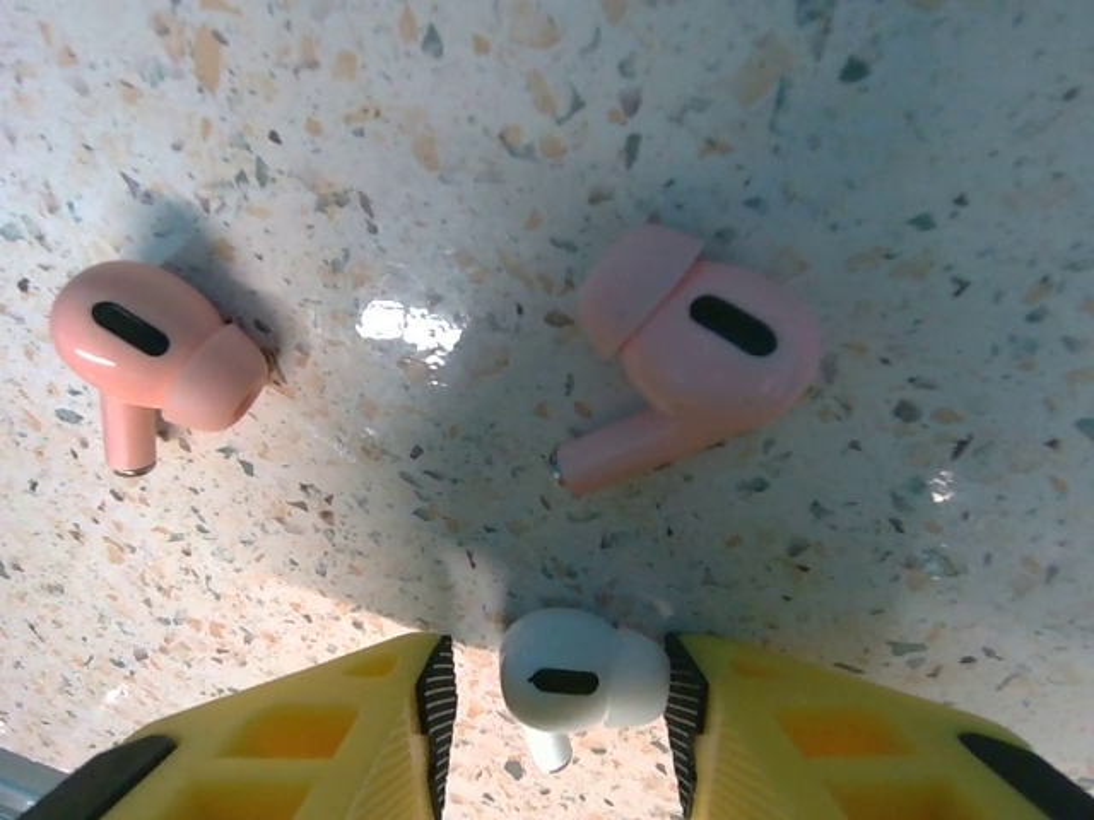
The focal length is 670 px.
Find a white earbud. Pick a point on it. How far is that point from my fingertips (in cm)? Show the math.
Where the fingertips would meet: pixel (559, 665), depth ≈ 9.3 cm
White earbud: pixel (582, 672), depth ≈ 8.3 cm
Ahead = object depth - fingertip depth = 8.3 - 9.3 = -1.0 cm
Right of the fingertips ≈ 0.3 cm
Down from the fingertips ≈ -0.3 cm
Distance = sqrt(ahead^2 + right^2 + down^2) = sqrt((-1.0)^2 + 0.3^2 + (-0.3)^2) = 1.1 cm
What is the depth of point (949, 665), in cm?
8.0
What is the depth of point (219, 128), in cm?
7.0
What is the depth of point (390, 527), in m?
0.092
